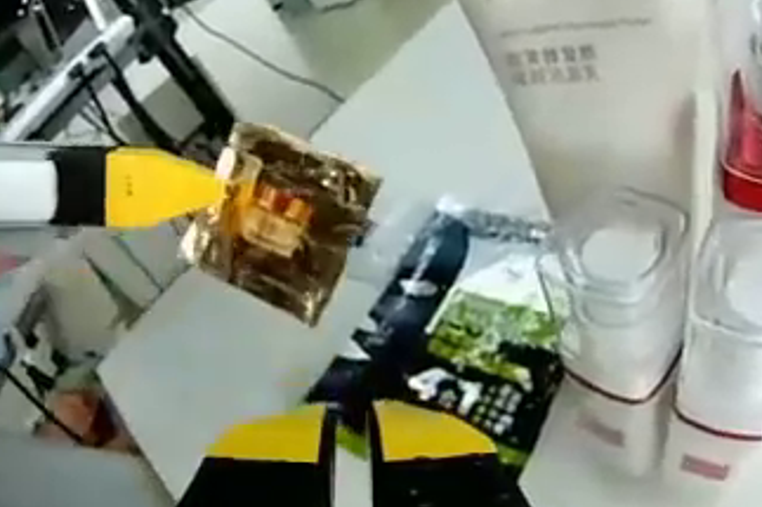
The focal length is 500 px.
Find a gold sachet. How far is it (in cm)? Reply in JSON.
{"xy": [277, 239], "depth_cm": 18.5}
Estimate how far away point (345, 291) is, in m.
0.294
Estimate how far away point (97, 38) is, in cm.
36.4
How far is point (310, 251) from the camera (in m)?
0.182
